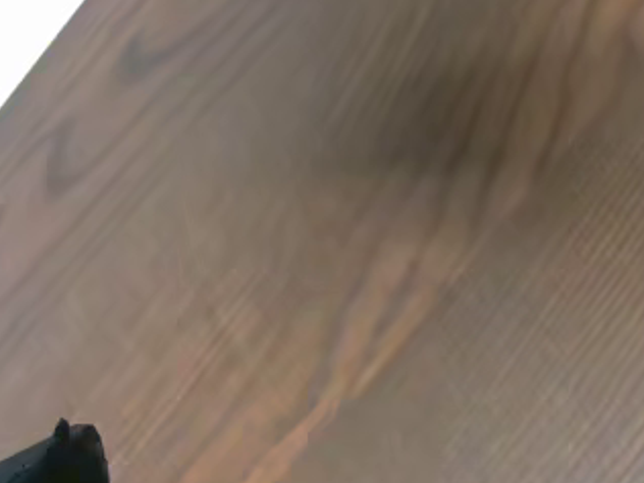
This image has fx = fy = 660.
Question: Does the camera see point [453, 355] from a shorter distance than point [357, 137]?
A. Yes B. No
Answer: A

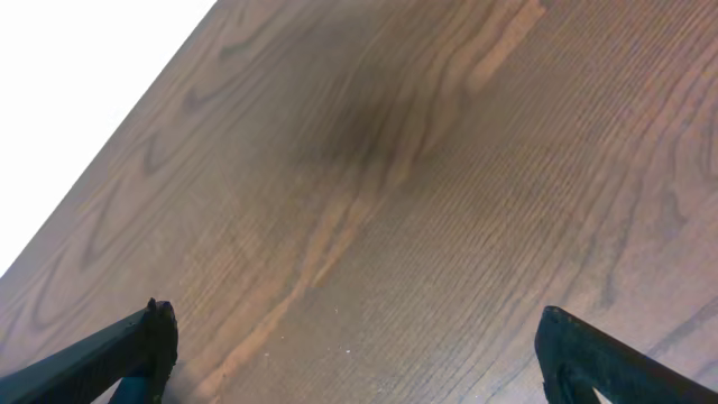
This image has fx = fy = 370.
Question: Does the camera see point [297, 106] from a shorter distance than point [660, 69]?
A. No B. Yes
Answer: A

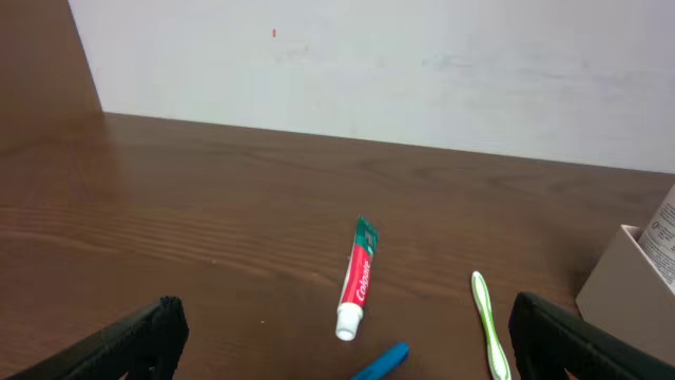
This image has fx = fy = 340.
Question: Does the camera see point [464, 336] from a shorter distance than point [42, 105]?
A. No B. Yes
Answer: B

